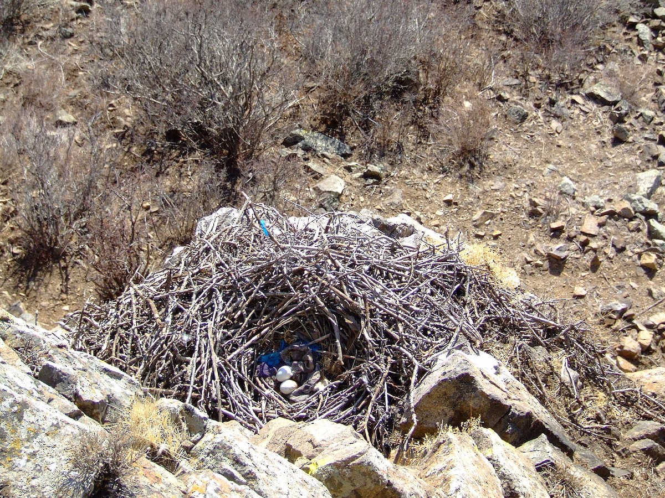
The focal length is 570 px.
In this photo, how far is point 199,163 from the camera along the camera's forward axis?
5.41 m

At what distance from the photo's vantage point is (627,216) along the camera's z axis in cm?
521

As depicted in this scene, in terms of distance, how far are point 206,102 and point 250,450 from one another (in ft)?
13.3

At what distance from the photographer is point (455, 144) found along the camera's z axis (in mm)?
5785

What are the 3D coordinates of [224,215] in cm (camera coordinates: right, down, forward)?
(-81, -25, 427)

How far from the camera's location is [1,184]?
16.1 ft

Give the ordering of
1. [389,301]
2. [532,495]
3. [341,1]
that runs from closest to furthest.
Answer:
[532,495] → [389,301] → [341,1]

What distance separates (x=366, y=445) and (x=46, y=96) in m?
5.06

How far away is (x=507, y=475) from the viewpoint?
2328mm

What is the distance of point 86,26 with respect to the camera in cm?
655

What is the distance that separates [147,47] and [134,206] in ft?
5.70

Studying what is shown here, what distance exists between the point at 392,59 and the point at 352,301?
12.4 feet

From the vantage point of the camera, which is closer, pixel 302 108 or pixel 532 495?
pixel 532 495

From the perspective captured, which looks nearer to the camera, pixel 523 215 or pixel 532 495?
pixel 532 495

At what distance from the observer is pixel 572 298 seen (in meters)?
4.75

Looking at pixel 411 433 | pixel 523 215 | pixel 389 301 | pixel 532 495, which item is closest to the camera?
pixel 532 495

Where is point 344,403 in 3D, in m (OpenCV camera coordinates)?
(0.07, 0.82, 3.01)

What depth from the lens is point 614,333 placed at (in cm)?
449

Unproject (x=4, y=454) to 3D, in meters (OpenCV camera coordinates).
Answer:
(-0.89, 0.56, 1.54)

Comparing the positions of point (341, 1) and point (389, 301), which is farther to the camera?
point (341, 1)

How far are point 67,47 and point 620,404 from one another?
6.34 meters

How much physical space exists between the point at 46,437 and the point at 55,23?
6259 millimetres

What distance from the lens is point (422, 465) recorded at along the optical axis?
2.41 metres
